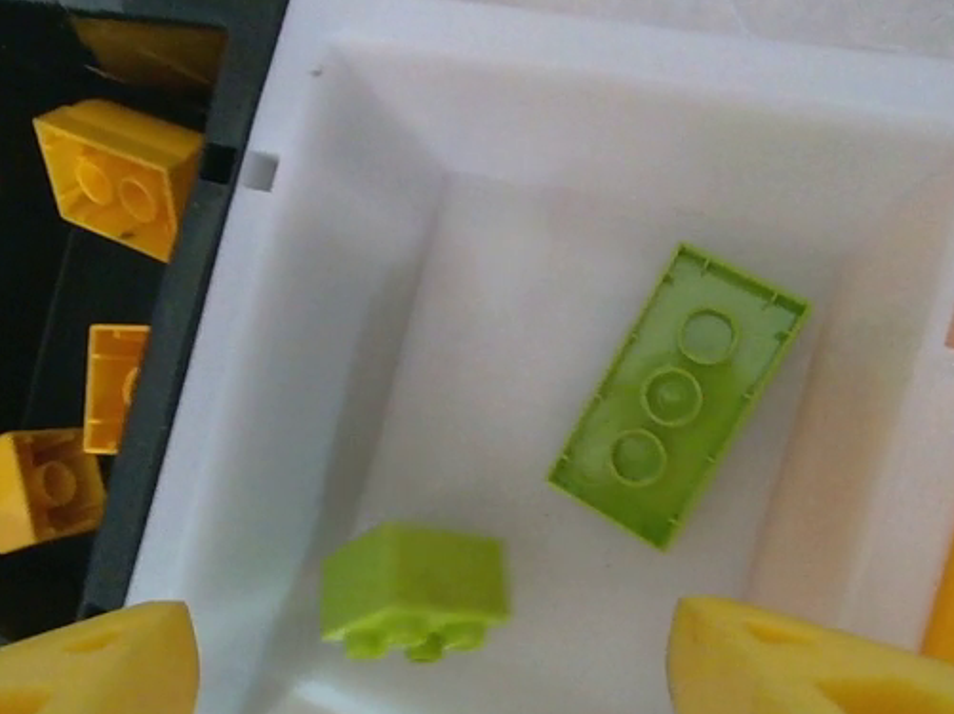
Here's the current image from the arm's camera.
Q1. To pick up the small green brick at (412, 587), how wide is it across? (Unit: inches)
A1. 1.3 in or so.

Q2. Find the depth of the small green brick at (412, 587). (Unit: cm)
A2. Maybe 16.7 cm.

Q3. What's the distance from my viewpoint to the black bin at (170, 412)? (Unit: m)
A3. About 0.138 m from the camera.

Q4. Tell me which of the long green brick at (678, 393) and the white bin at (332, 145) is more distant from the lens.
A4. Looks like the long green brick.

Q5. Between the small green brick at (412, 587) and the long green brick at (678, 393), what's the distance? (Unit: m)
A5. Roughly 0.075 m in a straight line.

